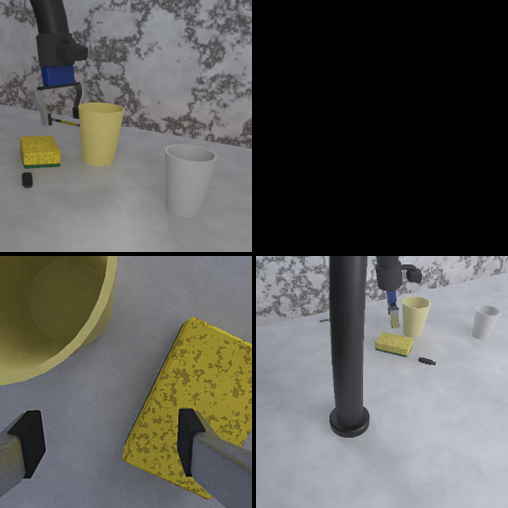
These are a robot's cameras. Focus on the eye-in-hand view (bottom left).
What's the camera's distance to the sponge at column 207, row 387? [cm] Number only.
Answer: 16.9
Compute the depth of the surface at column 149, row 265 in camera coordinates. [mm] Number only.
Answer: 191
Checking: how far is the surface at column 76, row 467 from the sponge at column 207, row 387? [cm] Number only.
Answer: 12.0
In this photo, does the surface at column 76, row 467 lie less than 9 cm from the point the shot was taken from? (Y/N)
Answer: N
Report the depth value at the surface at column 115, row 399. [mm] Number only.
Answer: 204
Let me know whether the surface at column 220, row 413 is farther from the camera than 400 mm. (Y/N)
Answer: N
